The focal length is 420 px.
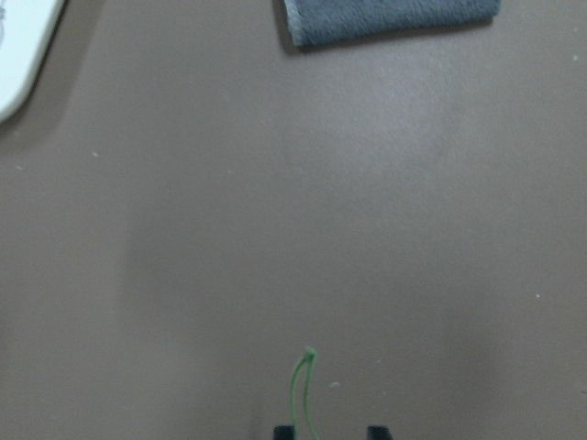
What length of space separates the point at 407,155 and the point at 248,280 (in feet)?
0.36

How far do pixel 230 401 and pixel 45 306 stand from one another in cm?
10.7

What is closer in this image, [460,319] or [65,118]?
[460,319]

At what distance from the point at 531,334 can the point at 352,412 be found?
0.325ft

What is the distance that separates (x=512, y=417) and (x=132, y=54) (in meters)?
0.28

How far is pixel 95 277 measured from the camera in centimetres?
22.1

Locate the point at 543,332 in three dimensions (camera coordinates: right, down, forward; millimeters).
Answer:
(127, 58, 215)

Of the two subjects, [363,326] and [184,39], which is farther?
[184,39]

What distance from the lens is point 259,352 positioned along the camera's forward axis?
0.21 metres

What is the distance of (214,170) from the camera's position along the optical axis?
232 mm

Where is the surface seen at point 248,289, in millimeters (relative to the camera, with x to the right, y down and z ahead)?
(-24, 37, 220)

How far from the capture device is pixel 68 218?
0.746 ft

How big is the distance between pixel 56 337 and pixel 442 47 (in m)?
0.26

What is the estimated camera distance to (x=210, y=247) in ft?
0.73

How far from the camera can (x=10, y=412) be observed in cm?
20.9

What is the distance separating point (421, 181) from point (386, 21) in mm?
92

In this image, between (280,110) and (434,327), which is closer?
(434,327)

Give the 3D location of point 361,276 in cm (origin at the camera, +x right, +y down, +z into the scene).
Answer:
(3.5, 3.0, 22.1)

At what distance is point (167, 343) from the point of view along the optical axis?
0.705 feet

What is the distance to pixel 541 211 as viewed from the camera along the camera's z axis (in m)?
0.23

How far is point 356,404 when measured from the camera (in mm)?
209
